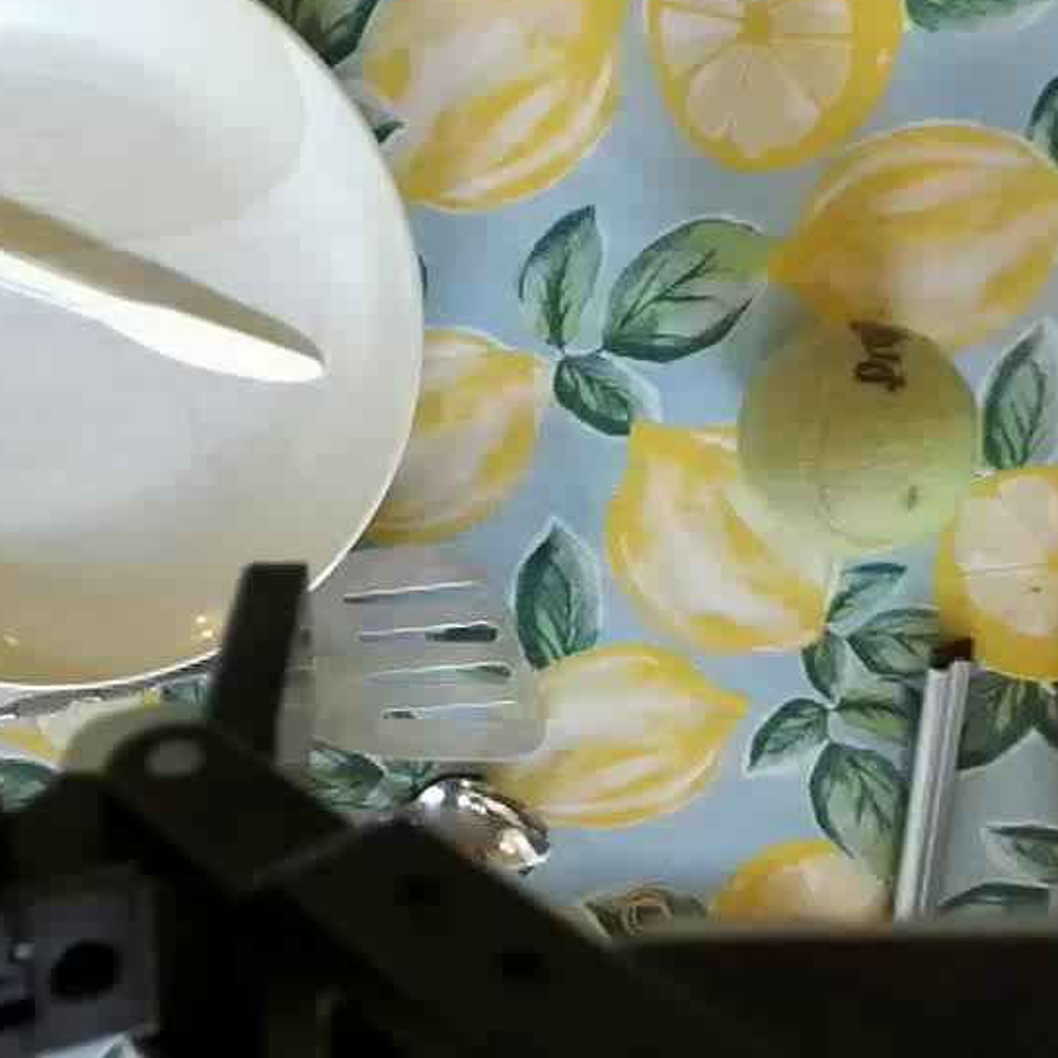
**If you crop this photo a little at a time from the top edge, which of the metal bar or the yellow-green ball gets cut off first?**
the yellow-green ball

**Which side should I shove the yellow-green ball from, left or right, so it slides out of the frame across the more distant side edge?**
right

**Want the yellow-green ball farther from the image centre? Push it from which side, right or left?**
left

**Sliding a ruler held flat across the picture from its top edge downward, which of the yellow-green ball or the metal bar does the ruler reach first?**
the yellow-green ball

